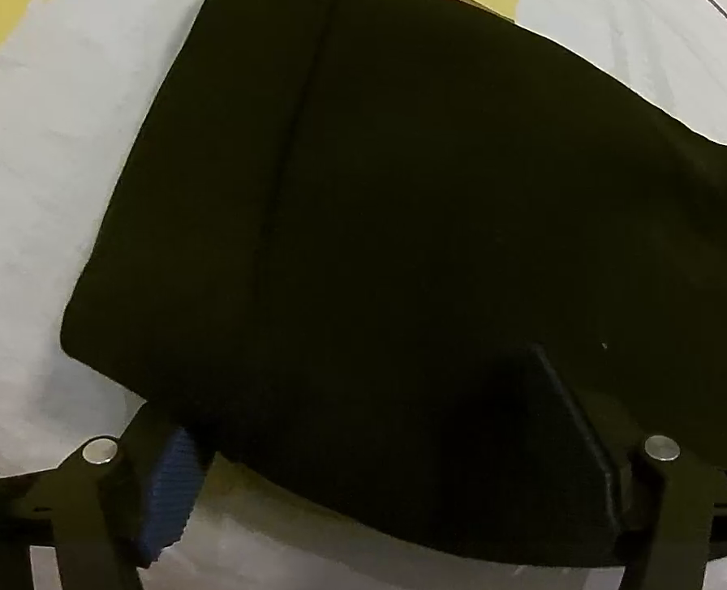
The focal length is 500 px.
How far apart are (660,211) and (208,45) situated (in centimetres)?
19.1

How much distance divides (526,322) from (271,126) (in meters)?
0.099

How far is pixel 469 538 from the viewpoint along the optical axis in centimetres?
12.5

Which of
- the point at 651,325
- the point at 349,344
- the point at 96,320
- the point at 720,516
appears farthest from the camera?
the point at 651,325

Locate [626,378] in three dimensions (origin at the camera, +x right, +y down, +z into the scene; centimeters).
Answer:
(9.1, 3.2, 15.6)

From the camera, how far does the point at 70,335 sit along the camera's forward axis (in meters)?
0.106

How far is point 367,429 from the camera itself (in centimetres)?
12.3

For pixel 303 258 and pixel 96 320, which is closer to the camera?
pixel 96 320

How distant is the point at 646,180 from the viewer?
0.599ft

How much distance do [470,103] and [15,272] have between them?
0.154 m

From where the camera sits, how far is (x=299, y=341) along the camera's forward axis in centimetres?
12.5

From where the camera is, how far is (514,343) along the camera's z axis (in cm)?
14.5

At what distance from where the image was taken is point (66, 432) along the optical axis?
0.106m

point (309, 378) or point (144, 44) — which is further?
point (144, 44)

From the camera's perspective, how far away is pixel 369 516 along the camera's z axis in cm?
12.0

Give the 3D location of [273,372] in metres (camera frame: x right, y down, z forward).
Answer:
(-0.022, 0.019, 0.119)

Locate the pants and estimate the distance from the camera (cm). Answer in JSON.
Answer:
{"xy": [458, 198], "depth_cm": 15.1}

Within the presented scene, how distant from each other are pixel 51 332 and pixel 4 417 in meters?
0.027
